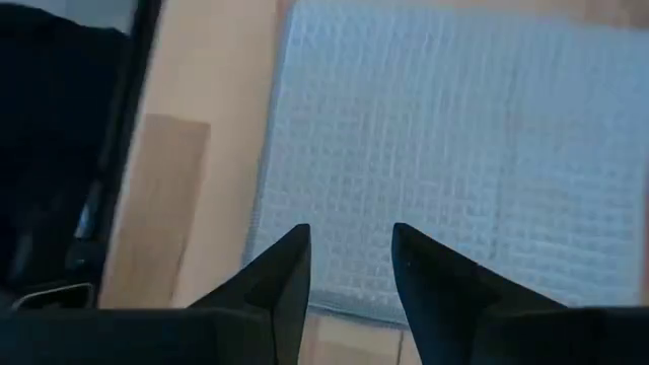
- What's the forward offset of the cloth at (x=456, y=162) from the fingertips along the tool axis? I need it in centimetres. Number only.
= 7.0
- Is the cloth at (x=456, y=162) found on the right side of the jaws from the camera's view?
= Yes
